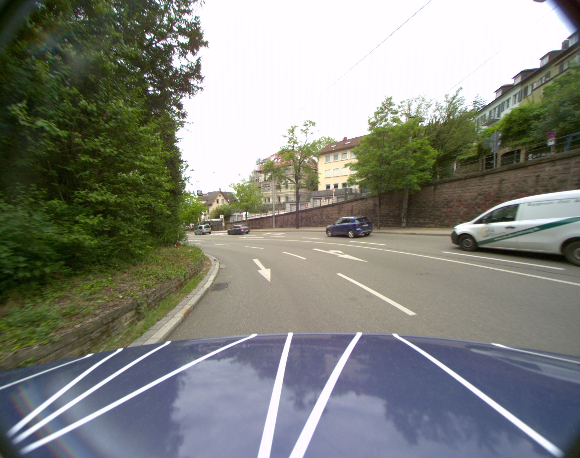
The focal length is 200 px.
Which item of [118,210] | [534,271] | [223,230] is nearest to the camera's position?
[118,210]

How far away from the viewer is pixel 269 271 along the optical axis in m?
8.05

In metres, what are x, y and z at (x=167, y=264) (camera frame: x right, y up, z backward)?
(-3.73, -1.01, -6.13)

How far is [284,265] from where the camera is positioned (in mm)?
8738

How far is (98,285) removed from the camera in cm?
374

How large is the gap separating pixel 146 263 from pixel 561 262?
1134 cm

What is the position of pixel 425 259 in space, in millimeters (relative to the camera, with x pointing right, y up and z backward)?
(4841, -1016, -7315)

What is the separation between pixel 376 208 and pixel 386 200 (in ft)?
4.43

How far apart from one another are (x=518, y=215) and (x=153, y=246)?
1172 centimetres

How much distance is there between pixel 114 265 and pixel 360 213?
22.5 metres

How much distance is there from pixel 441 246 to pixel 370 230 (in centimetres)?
523

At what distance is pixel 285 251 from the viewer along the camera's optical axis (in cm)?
1294

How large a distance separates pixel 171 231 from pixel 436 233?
1519cm

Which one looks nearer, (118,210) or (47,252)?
(47,252)

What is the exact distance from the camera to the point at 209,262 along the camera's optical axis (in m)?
10.9

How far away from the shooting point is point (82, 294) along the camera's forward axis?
10.8ft

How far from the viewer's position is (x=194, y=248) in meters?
12.0

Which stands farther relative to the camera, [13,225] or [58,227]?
[58,227]

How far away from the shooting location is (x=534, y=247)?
18.0 feet

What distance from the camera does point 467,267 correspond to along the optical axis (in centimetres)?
603

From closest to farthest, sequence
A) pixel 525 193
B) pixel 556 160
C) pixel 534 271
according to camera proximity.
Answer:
1. pixel 534 271
2. pixel 556 160
3. pixel 525 193

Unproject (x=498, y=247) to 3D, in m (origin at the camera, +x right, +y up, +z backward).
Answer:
(6.46, -0.50, -6.35)
